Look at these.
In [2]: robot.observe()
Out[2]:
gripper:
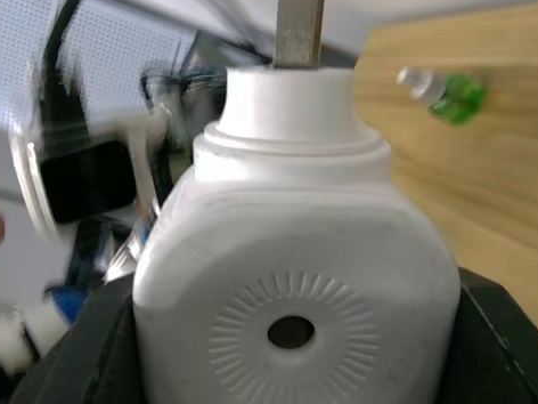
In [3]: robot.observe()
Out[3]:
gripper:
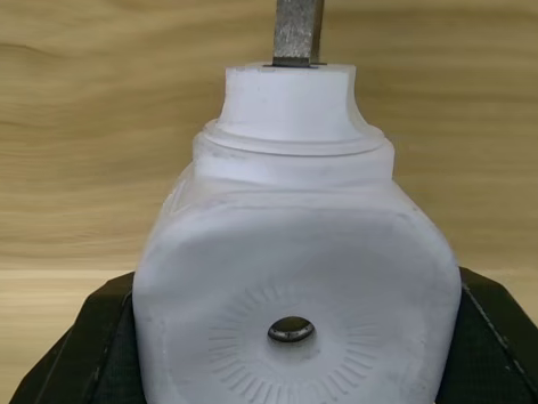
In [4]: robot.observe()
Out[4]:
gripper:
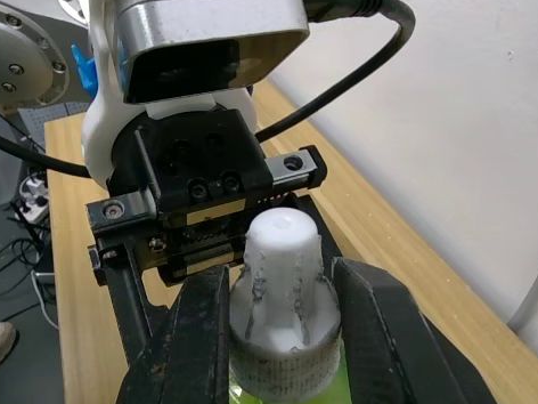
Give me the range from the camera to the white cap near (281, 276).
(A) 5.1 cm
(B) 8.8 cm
(B)
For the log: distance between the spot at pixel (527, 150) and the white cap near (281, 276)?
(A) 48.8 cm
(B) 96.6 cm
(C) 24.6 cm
(C)
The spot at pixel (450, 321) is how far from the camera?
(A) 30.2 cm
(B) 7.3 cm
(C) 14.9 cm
(A)
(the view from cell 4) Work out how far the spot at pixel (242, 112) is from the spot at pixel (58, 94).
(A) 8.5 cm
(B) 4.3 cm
(A)
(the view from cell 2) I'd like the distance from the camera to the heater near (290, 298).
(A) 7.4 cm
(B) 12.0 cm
(A)
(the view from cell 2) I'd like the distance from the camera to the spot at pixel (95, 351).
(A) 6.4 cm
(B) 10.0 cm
(A)
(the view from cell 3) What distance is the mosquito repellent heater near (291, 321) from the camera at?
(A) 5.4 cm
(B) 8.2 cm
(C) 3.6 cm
(B)
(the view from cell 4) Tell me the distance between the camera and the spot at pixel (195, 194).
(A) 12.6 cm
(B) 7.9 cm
(A)
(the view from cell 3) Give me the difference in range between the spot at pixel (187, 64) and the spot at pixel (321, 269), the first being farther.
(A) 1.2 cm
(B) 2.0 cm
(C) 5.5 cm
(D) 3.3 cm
(C)
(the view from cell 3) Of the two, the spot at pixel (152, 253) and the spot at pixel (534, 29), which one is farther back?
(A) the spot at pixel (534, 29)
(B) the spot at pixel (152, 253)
(A)
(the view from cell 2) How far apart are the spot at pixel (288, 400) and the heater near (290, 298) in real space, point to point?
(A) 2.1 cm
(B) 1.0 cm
(A)
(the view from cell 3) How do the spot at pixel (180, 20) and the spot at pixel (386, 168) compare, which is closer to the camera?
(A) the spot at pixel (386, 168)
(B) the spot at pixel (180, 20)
(A)
